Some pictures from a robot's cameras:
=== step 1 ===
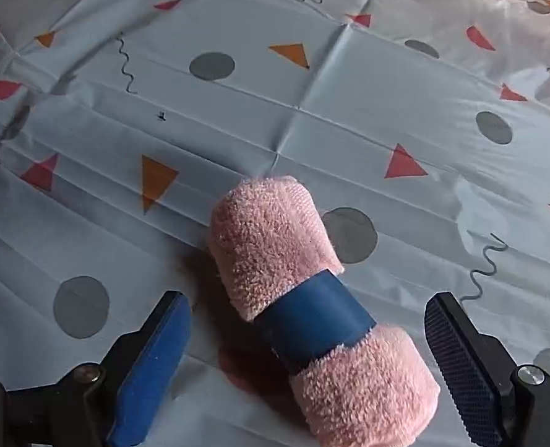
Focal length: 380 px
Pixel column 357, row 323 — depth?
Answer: roughly 5.4 inches
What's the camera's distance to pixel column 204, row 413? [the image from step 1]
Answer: roughly 5.8 inches
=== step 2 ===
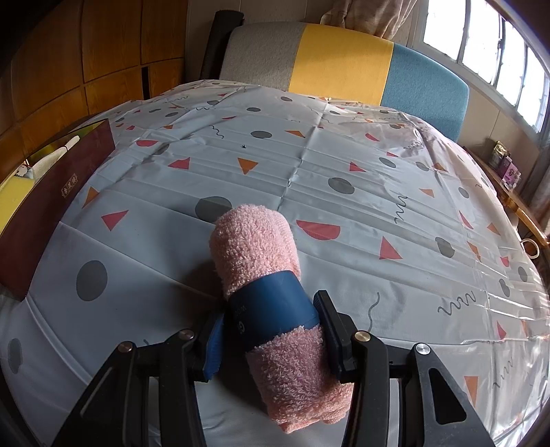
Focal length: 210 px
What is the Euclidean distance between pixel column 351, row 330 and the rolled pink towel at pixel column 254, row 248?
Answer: roughly 2.4 inches
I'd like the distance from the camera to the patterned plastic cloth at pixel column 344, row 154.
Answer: roughly 10.8 inches
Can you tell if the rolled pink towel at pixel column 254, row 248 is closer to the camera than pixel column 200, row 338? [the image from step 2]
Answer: no
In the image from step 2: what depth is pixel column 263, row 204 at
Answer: roughly 7.1 inches
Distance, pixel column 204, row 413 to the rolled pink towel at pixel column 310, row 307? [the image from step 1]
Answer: roughly 2.7 inches
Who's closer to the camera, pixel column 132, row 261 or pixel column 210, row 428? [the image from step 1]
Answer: pixel column 210, row 428
